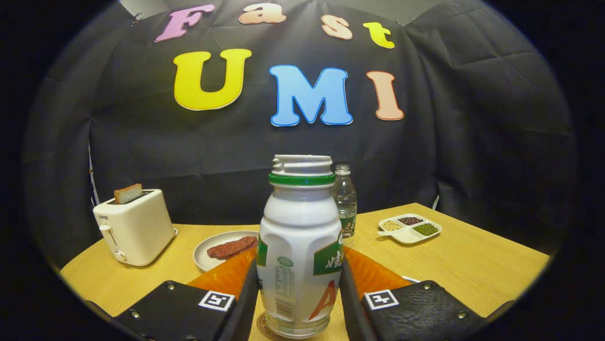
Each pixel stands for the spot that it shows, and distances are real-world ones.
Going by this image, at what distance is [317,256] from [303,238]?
1.5 centimetres

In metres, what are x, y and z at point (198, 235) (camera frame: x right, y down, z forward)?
(-0.283, 0.201, 0.439)

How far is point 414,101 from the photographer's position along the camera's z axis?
2.761 ft

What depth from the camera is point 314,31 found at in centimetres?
67.8

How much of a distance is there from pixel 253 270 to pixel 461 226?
0.594 m

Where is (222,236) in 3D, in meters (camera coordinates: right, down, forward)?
(-0.186, 0.175, 0.393)

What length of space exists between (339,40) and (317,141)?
2.023ft

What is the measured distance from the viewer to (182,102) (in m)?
0.572

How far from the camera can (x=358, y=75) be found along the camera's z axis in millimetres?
760

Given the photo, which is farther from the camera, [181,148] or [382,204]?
[382,204]

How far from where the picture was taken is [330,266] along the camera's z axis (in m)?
0.096

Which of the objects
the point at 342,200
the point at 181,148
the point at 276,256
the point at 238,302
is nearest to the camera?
the point at 238,302

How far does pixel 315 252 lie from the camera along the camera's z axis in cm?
9.2

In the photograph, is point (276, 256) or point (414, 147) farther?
point (414, 147)

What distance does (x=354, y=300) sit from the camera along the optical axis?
0.068 m

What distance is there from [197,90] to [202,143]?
9.47 inches

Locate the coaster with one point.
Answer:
(268, 330)

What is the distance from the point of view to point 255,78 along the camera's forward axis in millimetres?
643
